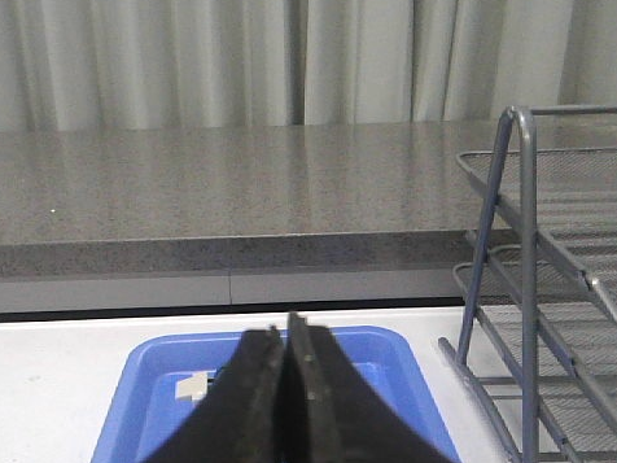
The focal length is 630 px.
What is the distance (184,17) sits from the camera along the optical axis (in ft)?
3.785

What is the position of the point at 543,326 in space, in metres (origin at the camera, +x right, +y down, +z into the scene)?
(0.154, 0.062, 0.427)

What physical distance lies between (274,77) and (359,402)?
1146 millimetres

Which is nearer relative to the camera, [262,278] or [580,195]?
[580,195]

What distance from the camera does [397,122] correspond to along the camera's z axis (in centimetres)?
124.2

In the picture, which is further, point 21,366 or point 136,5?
point 136,5

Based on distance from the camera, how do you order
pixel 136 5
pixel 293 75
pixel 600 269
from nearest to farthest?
pixel 600 269 → pixel 136 5 → pixel 293 75

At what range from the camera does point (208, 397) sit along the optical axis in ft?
0.292

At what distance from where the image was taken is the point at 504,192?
51.3cm

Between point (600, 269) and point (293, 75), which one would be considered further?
point (293, 75)

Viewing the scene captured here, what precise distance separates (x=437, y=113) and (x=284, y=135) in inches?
12.25

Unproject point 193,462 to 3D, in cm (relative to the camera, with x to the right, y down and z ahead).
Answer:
(-1.3, 2.6, 7.1)

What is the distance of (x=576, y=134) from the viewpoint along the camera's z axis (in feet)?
3.564

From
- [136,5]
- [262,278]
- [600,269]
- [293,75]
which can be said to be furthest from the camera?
[293,75]

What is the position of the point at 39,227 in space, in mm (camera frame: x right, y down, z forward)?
(-312, -5, 729)

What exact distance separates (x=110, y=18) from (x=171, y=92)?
0.167 metres

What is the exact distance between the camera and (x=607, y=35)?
1242 mm

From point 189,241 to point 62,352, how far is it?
0.173 m

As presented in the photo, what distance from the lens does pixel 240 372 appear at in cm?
9.7

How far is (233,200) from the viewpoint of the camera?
2.681ft

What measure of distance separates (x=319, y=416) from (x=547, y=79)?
1273 mm

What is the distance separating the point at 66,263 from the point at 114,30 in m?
0.609

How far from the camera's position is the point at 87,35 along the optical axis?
1.174 meters
